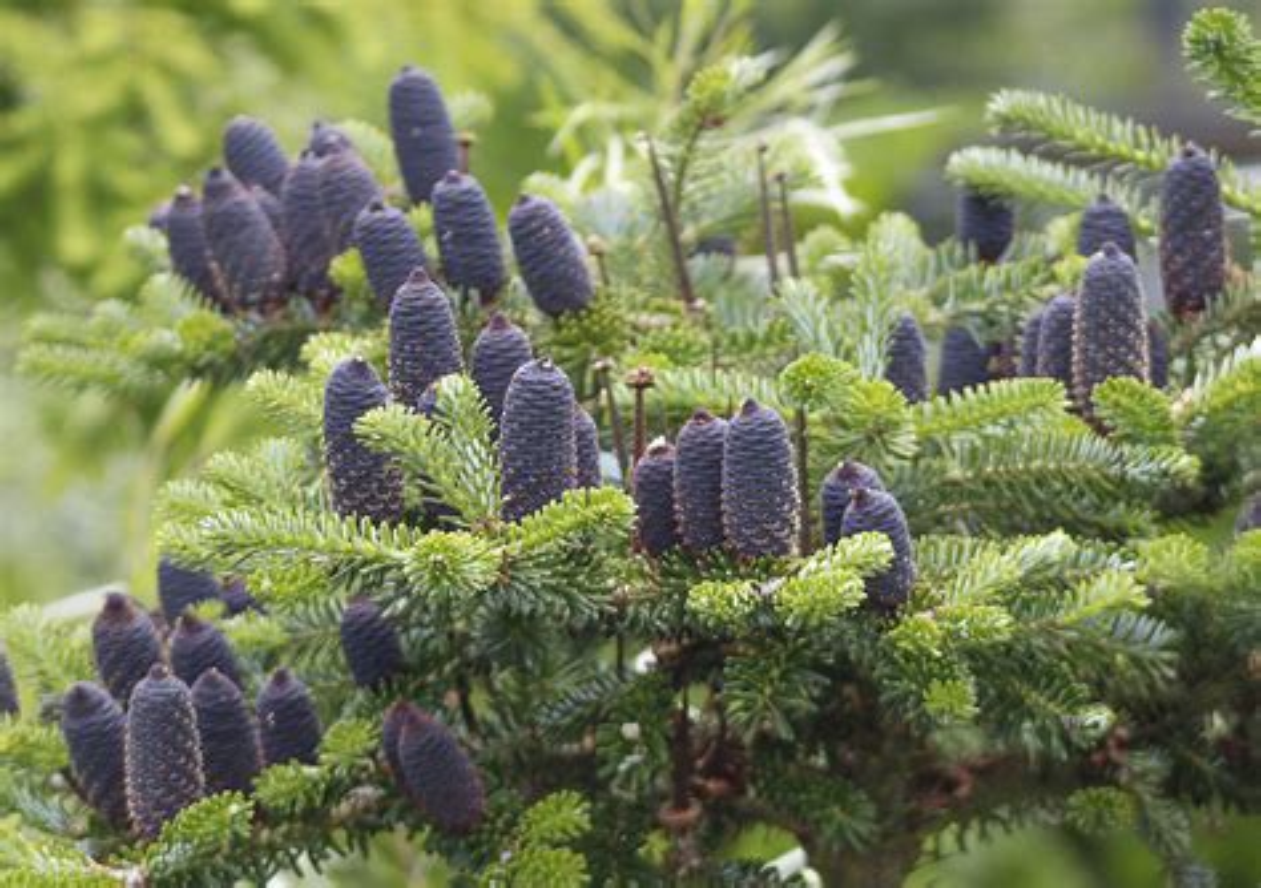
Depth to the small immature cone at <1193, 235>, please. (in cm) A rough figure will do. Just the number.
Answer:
111
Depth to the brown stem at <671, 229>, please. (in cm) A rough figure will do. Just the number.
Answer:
121
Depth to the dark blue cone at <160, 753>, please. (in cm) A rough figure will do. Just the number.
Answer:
99
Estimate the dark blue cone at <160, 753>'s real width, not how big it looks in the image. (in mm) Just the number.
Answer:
24
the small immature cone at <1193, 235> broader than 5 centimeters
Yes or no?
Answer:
no
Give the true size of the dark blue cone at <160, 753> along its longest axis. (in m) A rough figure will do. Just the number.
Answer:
0.06
